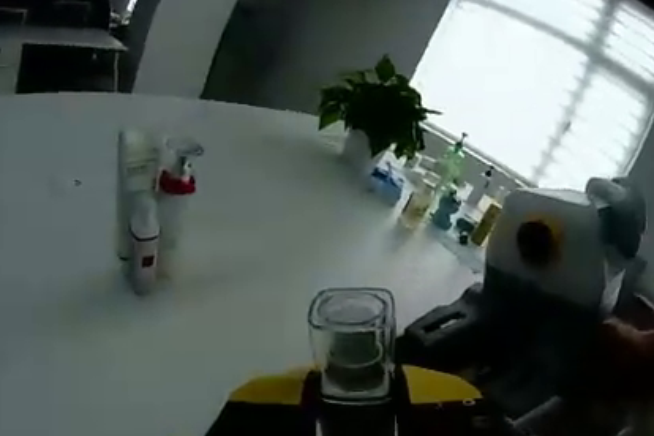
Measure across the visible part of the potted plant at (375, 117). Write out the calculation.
True size ~ 35.0 cm
Endpoints: (343, 80), (409, 156)
Apparent size = sqrt((409 - 343)**2 + (156 - 80)**2) = 101 px
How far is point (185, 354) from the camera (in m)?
0.286
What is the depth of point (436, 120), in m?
2.360
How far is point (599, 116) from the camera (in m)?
1.756
